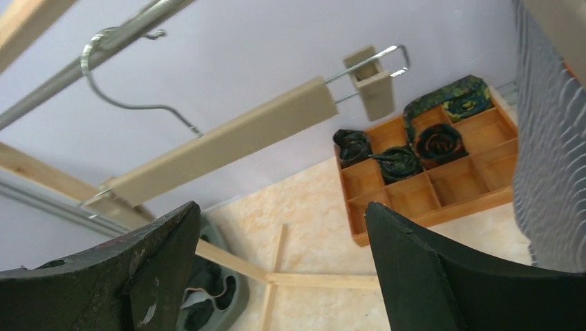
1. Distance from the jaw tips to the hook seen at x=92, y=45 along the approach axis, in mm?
75 mm
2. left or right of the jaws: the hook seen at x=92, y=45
left
